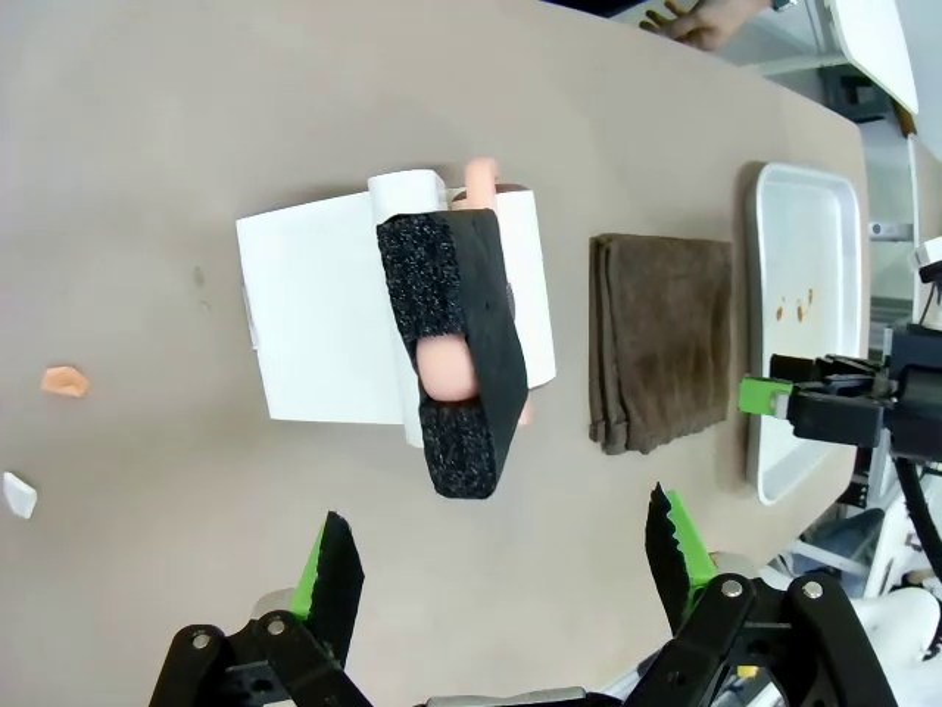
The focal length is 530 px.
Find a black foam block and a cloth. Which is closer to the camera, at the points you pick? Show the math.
Black foam block: at (443, 258), depth ≈ 13.1 cm
Cloth: at (658, 301), depth ≈ 39.7 cm
Compare the depths: 13.1 < 39.7
Closer to the camera: black foam block
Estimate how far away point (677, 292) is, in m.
0.41
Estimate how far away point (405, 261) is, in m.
0.13
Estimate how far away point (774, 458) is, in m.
0.57
